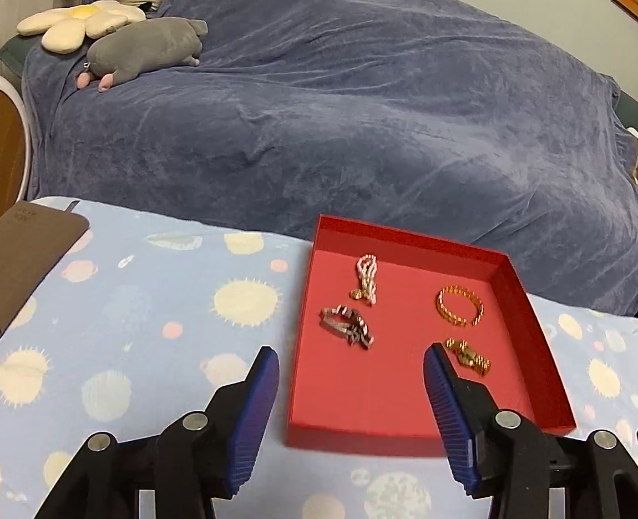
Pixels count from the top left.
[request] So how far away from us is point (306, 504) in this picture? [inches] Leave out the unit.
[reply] 7.6
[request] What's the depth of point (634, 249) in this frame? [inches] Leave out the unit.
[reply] 30.0
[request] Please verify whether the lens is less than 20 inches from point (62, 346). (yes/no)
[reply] yes
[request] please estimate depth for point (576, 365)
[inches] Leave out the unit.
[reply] 12.7
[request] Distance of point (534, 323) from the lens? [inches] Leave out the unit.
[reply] 11.9
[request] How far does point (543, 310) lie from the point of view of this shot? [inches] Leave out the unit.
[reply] 15.4
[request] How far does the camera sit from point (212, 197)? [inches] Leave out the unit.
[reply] 32.7
